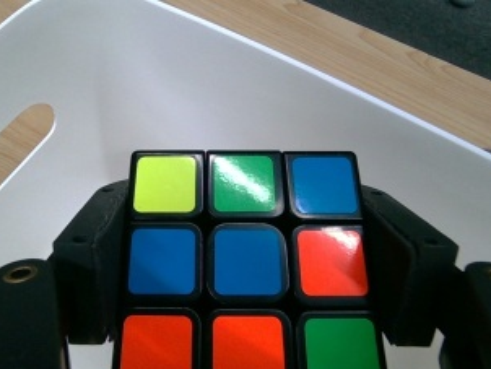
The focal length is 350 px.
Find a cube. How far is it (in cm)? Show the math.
Pixel: (247, 269)
Endpoints: (212, 261), (286, 261)
Span in the image = 286 - 212 = 74 px
True span ≈ 1.7 cm
Distance from the camera = focal length × true span / span in the image = 350 × 1.7 / 74 = 8.0 cm
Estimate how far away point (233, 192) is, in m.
0.090
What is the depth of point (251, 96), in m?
0.156
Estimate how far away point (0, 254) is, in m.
0.207
